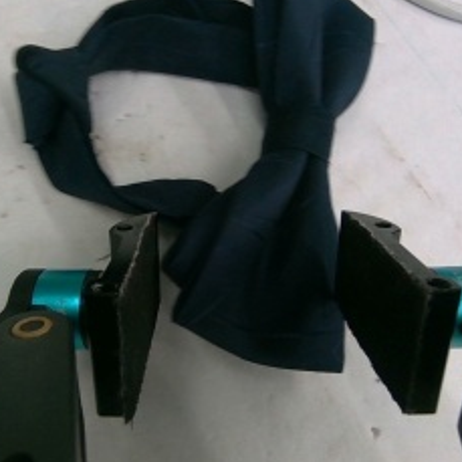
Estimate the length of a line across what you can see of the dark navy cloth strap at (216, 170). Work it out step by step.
Actual span: about 7.6 cm
Edge pixels: (38, 154), (327, 181)
Span in pixels = sqrt((327 - 38)^2 + (181 - 154)^2) = 290 px
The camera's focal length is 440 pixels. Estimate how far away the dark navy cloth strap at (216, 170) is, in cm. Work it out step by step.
Depth = focal length * actual span / span in pixels = 440 * 7.6 / 290 = 11.5 cm
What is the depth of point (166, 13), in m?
0.130
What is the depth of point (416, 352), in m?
0.068
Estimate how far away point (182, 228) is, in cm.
11.3
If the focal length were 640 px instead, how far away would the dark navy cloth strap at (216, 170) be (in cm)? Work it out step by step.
Depth = focal length * actual span / span in pixels = 640 * 7.6 / 290 = 16.8 cm
